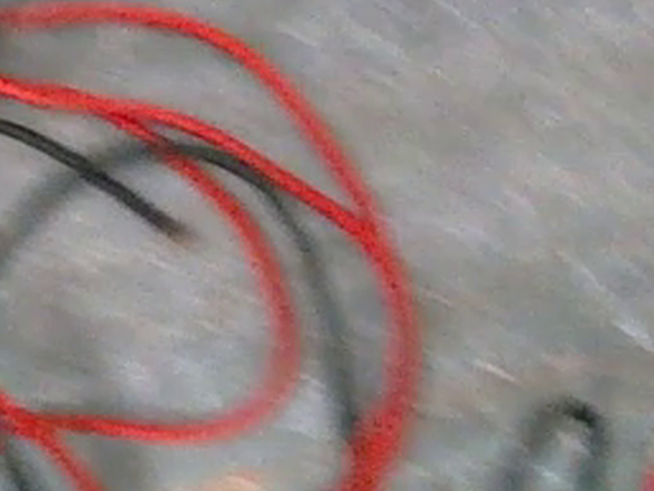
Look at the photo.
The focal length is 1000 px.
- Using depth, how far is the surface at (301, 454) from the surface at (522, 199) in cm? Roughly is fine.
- Best guess: 6 centimetres.
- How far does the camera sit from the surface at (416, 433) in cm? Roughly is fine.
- 19 centimetres from the camera.
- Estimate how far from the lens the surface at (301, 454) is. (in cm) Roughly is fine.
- Around 19 centimetres.
